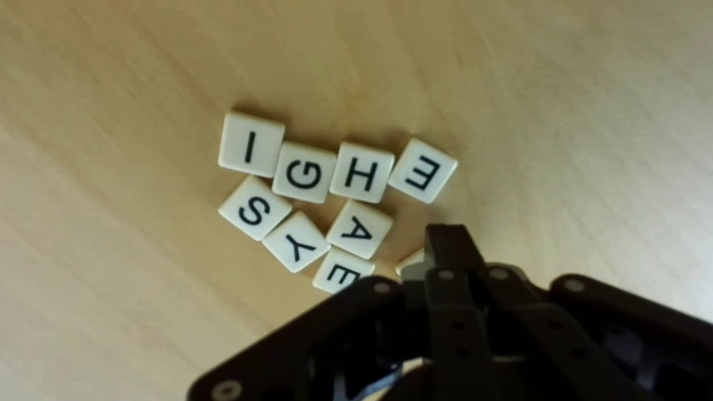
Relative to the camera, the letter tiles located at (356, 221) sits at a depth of 0.165 m.
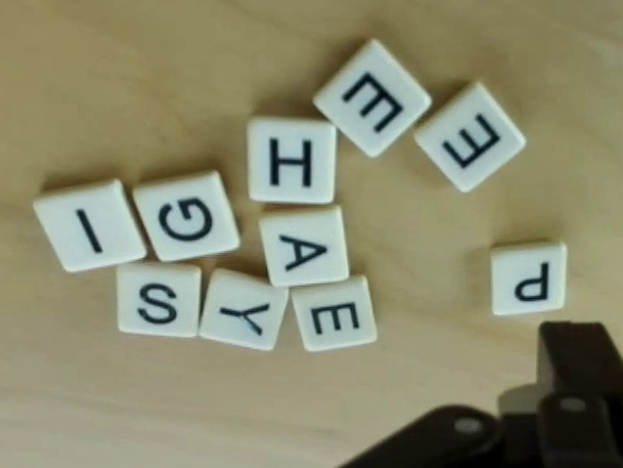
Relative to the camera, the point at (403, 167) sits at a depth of 0.175 m.
